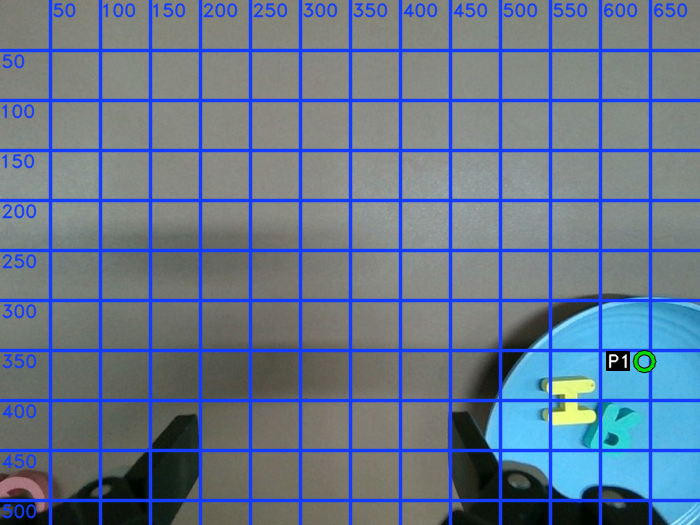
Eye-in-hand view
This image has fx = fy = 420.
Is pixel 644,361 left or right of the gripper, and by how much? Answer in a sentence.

It's 206 mm right.

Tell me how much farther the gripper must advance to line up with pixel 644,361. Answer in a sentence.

That'd be 111 mm.

